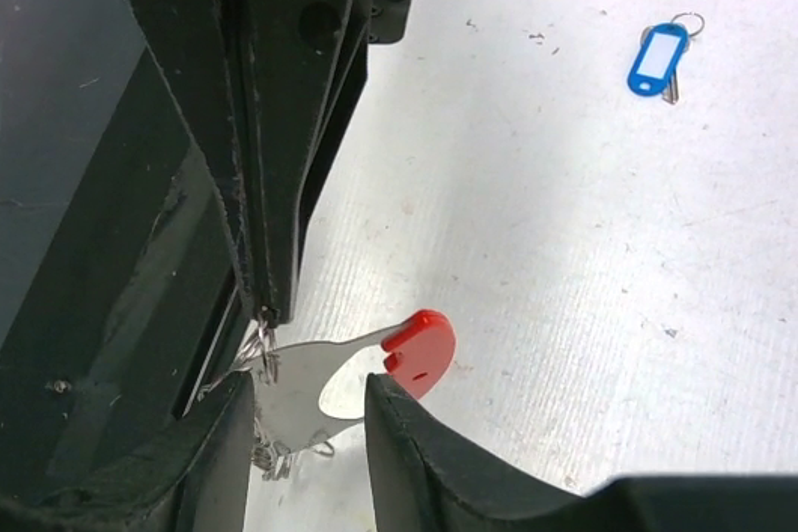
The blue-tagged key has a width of 2.2 cm.
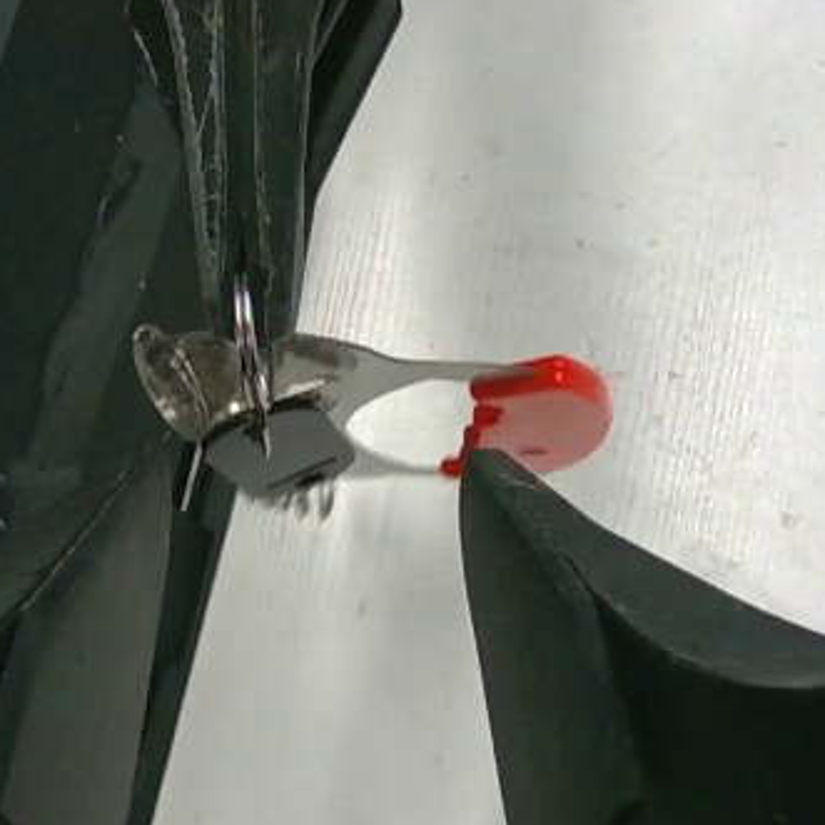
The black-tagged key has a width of 2.0 cm.
